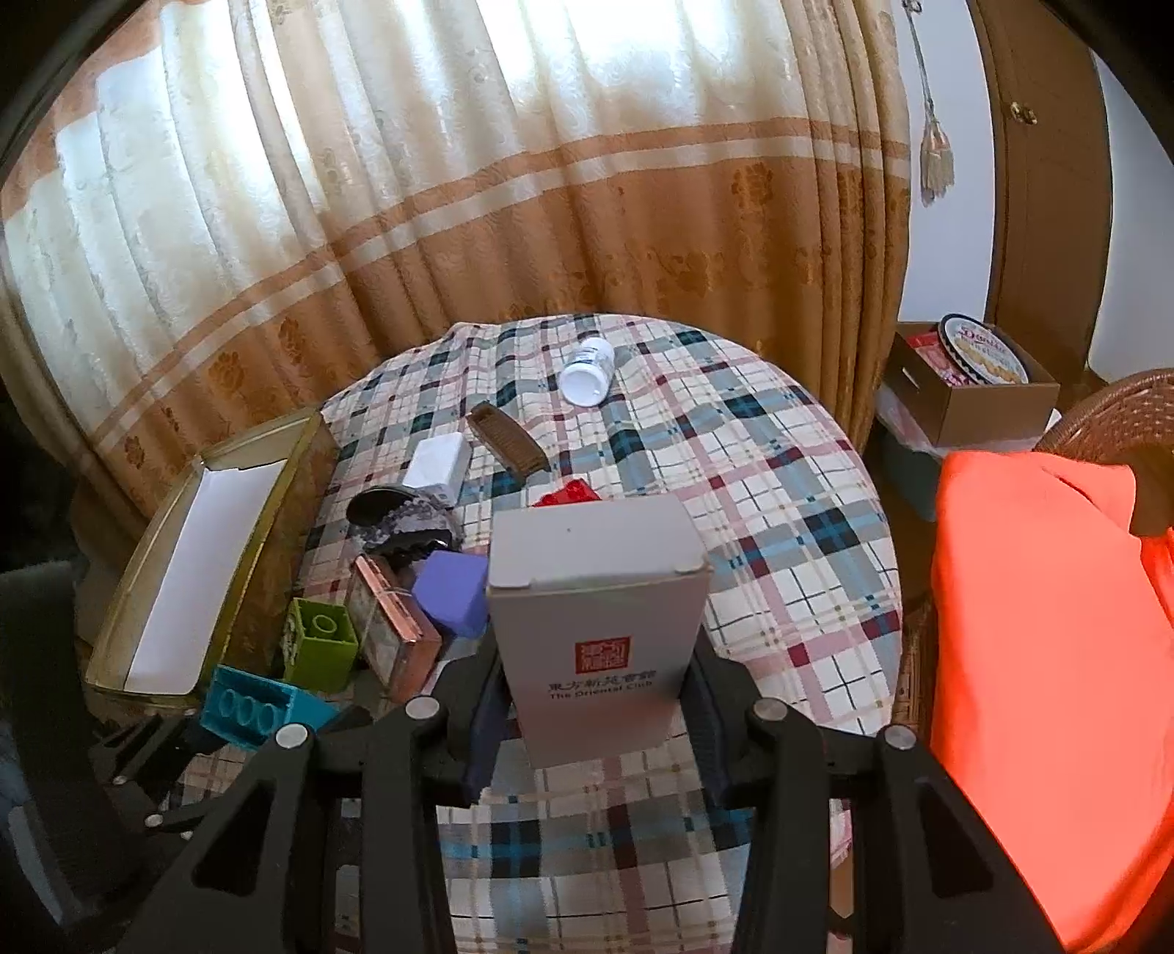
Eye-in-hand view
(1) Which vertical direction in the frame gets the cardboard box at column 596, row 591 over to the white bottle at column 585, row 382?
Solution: up
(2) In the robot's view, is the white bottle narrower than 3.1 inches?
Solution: yep
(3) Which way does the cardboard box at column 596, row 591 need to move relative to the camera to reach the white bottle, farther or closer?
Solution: farther
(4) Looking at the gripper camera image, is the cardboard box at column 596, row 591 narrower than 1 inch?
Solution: nope
